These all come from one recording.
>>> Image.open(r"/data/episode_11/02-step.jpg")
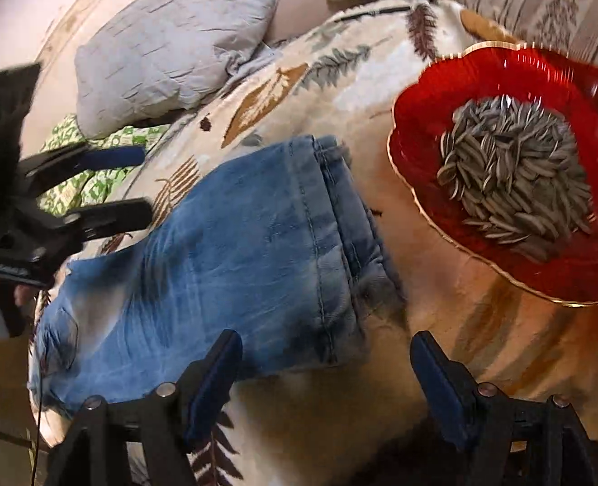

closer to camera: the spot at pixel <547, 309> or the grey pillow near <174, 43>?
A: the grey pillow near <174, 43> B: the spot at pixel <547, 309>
B
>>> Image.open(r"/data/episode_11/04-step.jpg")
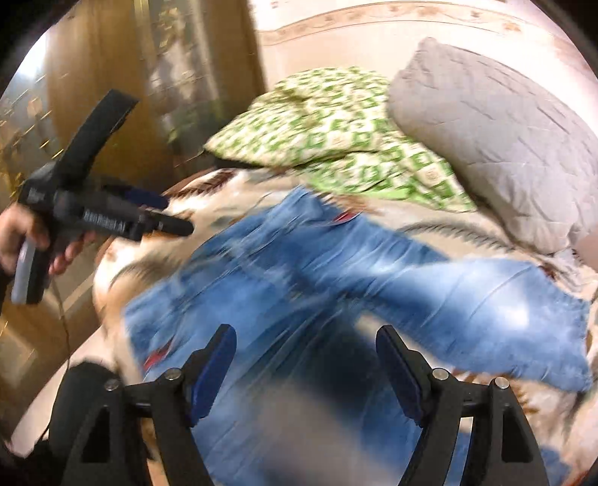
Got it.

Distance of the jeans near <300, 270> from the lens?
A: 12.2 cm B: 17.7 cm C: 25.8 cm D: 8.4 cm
C
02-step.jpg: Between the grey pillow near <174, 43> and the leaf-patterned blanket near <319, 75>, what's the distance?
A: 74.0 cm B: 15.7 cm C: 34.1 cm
C
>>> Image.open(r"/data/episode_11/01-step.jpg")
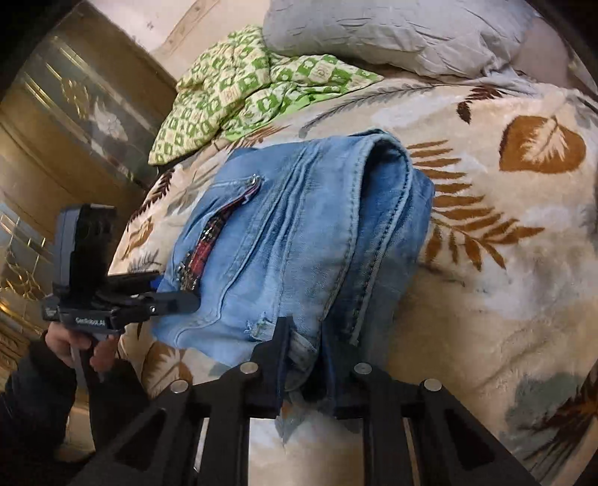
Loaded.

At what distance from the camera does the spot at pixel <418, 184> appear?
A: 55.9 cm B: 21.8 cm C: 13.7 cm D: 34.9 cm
C
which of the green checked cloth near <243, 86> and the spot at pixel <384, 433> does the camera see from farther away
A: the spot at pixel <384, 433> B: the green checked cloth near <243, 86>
B
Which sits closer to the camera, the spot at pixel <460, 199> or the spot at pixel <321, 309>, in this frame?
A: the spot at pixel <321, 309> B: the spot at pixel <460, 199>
A
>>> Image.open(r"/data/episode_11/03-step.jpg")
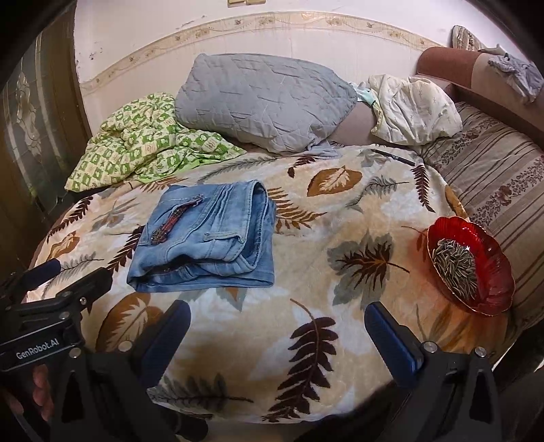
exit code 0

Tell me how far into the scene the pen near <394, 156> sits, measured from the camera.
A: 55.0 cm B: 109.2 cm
A
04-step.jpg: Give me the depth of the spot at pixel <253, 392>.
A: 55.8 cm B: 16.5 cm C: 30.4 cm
B
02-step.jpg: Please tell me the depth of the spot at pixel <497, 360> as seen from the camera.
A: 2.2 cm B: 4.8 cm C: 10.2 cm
C
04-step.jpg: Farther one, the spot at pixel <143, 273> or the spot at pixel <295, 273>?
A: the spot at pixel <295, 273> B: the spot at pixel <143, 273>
B
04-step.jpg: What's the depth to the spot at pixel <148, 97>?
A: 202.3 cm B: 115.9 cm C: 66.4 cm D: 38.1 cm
C
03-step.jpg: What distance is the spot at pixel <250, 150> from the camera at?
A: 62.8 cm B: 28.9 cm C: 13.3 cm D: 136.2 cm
A
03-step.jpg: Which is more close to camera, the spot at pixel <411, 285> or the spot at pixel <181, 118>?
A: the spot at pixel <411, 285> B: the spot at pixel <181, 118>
A
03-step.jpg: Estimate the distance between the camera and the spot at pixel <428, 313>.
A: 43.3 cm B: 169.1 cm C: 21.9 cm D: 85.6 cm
C
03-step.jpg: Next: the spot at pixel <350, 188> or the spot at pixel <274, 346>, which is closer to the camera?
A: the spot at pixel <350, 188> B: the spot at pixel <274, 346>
B
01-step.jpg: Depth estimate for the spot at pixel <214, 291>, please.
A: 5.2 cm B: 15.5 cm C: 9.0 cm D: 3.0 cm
B
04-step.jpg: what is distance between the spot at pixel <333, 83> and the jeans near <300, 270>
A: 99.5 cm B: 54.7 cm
B
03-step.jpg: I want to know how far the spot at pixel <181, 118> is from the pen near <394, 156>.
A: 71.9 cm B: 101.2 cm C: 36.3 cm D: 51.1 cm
A
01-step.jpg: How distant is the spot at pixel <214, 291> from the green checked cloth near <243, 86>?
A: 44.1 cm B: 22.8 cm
A
